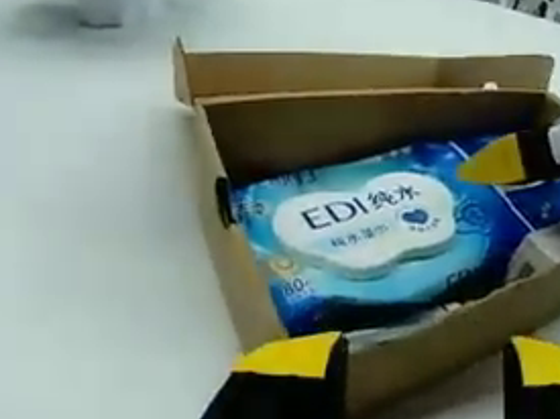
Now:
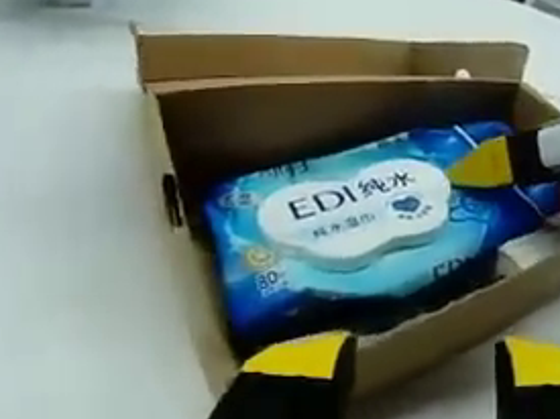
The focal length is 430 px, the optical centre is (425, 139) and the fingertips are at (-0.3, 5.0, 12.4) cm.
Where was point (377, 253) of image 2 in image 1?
[394, 262]
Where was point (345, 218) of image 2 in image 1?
[360, 229]
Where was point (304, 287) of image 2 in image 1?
[330, 294]
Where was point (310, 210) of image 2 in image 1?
[325, 220]
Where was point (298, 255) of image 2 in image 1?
[319, 264]
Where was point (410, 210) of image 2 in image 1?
[420, 222]
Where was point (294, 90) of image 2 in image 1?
[335, 102]
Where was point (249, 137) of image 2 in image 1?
[292, 146]
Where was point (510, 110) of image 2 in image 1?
[535, 120]
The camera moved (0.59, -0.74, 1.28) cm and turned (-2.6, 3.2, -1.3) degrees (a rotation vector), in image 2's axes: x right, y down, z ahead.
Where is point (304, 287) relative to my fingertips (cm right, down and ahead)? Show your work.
Match in image 1: (330, 294)
Lens distortion: too large to triangulate
Estimated depth ≈ 17.6 cm
Right of the camera ≈ -5.3 cm
Down from the camera ≈ 6.5 cm
Offset = (right, down, depth) - fingertips = (-5.3, 6.5, 17.6) - (-0.3, 5.0, 12.4) = (-5.0, 1.5, 5.2) cm
Would closing now pinch that exact spot? no
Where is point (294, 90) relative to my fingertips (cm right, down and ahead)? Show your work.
Match in image 1: (335, 102)
Lens distortion: too large to triangulate
Estimated depth ≈ 23.6 cm
Right of the camera ≈ -7.5 cm
Down from the camera ≈ -2.8 cm
Offset = (right, down, depth) - fingertips = (-7.5, -2.8, 23.6) - (-0.3, 5.0, 12.4) = (-7.2, -7.8, 11.2) cm
Would closing now pinch that exact spot? no
